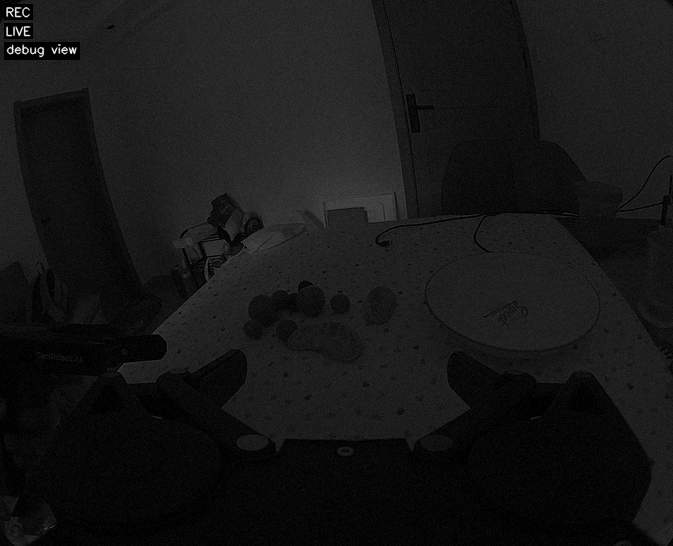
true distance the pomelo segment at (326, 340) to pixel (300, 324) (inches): 3
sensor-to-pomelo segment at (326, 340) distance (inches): 13
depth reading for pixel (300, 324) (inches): 16
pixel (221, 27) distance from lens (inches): 59
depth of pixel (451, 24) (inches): 51
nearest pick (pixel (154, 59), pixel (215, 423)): pixel (215, 423)
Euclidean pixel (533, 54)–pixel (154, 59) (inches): 103
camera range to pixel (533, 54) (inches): 47
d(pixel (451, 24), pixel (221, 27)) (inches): 59
